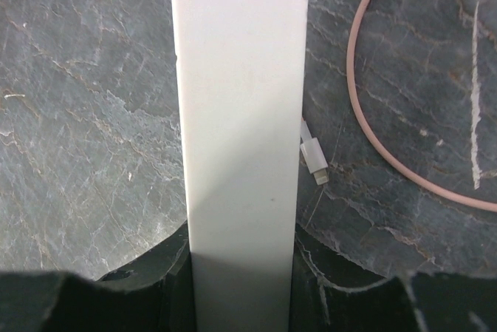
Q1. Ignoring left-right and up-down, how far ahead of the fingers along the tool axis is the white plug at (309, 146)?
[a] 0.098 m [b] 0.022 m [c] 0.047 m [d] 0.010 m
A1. [b] 0.022 m

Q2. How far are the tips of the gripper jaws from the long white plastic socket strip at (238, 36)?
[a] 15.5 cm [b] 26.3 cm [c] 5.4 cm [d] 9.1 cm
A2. [d] 9.1 cm

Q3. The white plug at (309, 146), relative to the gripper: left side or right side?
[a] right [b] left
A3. [a] right

